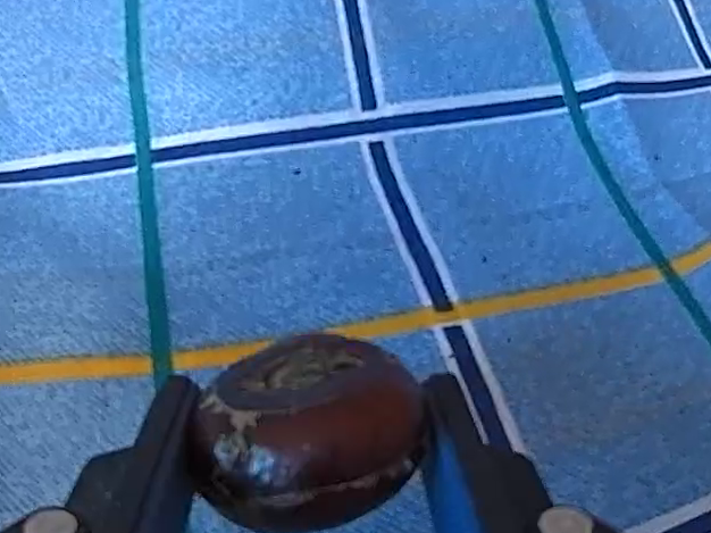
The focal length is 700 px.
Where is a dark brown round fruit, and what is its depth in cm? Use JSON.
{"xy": [309, 430], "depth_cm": 9.6}
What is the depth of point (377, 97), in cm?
23.6
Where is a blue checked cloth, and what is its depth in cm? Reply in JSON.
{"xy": [443, 172], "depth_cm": 23.0}
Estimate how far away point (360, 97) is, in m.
0.236
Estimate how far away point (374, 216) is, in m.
0.216
